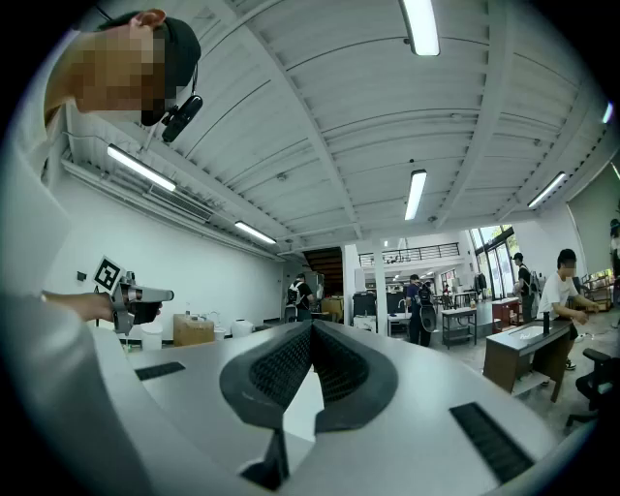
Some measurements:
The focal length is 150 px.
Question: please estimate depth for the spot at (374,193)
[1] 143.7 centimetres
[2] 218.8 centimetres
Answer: [2] 218.8 centimetres

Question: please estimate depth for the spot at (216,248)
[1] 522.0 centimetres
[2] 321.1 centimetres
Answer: [2] 321.1 centimetres

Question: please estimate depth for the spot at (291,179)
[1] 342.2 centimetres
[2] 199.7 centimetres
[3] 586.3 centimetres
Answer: [2] 199.7 centimetres

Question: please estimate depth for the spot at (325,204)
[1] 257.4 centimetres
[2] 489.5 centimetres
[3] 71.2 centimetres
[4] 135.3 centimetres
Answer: [1] 257.4 centimetres

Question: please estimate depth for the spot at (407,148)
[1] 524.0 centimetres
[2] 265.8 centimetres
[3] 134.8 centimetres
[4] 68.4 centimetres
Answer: [3] 134.8 centimetres

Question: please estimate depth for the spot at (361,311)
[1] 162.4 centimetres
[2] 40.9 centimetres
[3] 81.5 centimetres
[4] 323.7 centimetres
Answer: [4] 323.7 centimetres

